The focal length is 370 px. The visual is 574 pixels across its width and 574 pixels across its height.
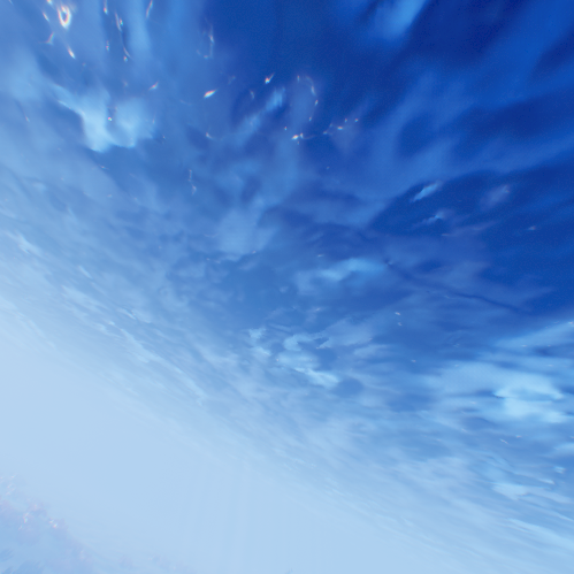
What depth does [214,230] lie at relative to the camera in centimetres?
1145

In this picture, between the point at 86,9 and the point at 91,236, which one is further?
the point at 91,236

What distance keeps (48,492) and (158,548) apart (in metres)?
13.3

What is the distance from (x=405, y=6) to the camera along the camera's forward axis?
5.44 metres

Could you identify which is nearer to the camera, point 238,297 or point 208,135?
point 208,135

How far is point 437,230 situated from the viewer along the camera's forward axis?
791cm

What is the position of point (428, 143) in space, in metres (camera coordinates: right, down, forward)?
(2.50, -2.51, 6.65)

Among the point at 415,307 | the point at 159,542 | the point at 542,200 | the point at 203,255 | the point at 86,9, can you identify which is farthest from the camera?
the point at 159,542

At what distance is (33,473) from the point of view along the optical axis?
154 ft

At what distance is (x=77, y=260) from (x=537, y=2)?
744 inches

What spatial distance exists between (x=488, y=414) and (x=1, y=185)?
67.7 ft

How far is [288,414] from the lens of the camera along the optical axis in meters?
23.4

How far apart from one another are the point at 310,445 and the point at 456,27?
27.3 metres

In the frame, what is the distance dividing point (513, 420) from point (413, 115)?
11.2 metres

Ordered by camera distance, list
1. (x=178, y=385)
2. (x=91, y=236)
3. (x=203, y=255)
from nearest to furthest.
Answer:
(x=203, y=255) < (x=91, y=236) < (x=178, y=385)

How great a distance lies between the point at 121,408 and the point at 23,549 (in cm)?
4617

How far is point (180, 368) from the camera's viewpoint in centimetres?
2588

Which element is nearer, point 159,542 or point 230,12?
point 230,12

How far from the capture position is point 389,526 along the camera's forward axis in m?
42.7

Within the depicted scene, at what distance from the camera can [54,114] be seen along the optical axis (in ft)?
34.8

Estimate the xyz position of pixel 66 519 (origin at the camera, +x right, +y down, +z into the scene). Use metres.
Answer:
(-19.36, 20.45, 31.32)

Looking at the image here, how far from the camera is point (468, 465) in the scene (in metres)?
17.1

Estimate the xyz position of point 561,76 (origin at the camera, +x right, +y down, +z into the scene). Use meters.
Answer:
(3.77, -2.86, 5.18)
